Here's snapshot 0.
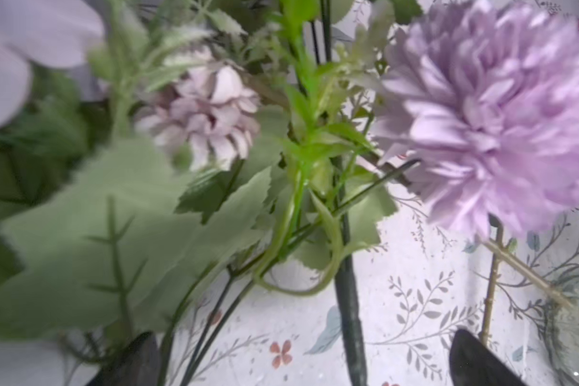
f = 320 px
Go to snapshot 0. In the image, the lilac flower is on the right.
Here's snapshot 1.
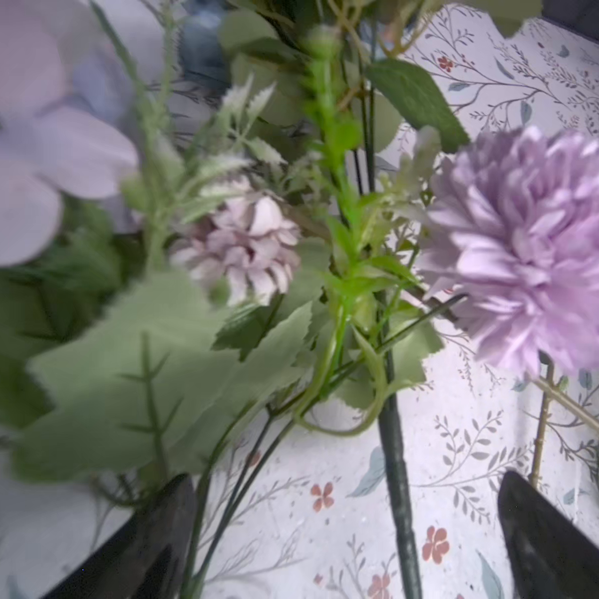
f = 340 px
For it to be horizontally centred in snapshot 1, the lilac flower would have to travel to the left.
